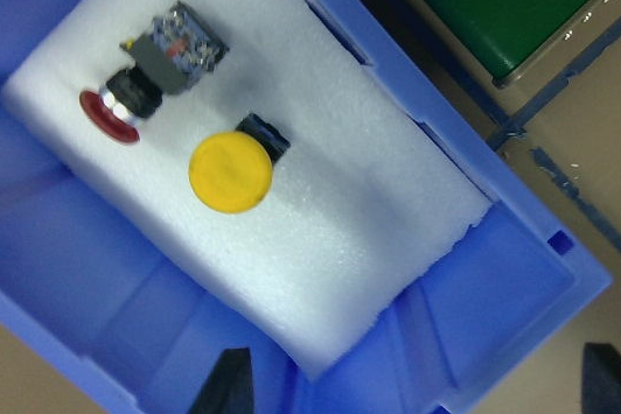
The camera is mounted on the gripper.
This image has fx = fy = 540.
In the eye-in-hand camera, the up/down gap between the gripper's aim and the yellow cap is 1.8 in up.
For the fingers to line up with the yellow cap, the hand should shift 3.2 in left.
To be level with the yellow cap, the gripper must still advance 4.0 in.
